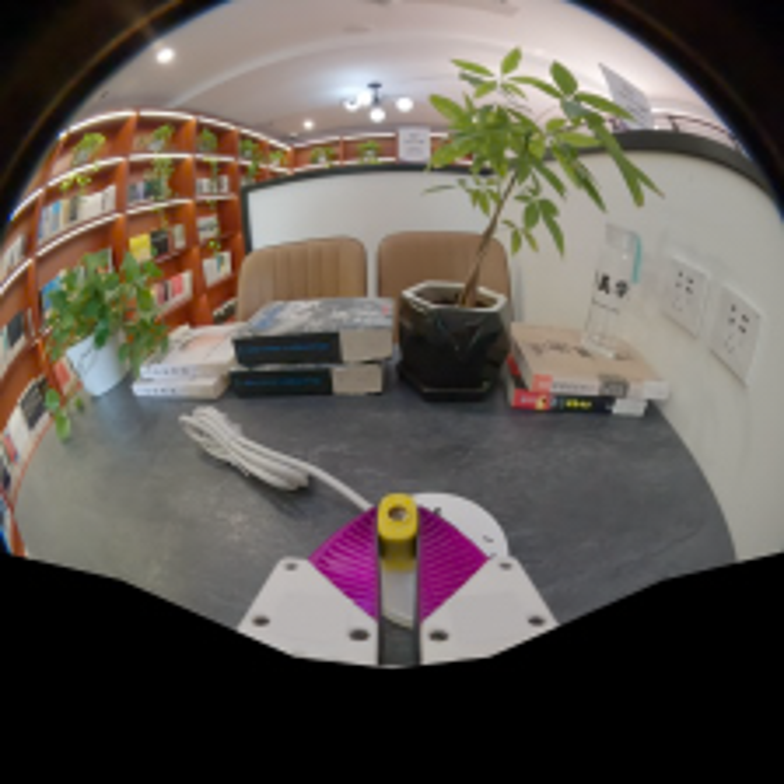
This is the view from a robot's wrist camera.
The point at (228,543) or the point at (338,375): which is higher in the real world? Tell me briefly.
Of the point at (228,543) and the point at (338,375), the point at (338,375) is higher.
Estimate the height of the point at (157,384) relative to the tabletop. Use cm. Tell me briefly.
Measured up from the tabletop, the point at (157,384) is at 2.3 centimetres.
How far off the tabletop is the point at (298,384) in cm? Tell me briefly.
Measured up from the tabletop, the point at (298,384) is at 1.9 centimetres.
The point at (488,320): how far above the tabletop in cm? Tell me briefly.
The point at (488,320) is 10.6 centimetres above the tabletop.
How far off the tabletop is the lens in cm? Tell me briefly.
The camera is 21.5 centimetres above the tabletop.
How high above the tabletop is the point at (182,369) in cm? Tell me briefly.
Relative to the tabletop, the height of the point at (182,369) is 4.2 centimetres.
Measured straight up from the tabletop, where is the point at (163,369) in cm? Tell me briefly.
The point at (163,369) is 4.3 centimetres above the tabletop.
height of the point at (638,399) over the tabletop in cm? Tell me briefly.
Measured up from the tabletop, the point at (638,399) is at 2.5 centimetres.
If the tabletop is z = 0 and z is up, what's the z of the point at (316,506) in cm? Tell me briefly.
Measured up from the tabletop, the point at (316,506) is at 0.0 centimetres.
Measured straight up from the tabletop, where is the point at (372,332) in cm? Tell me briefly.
The point at (372,332) is 8.1 centimetres above the tabletop.
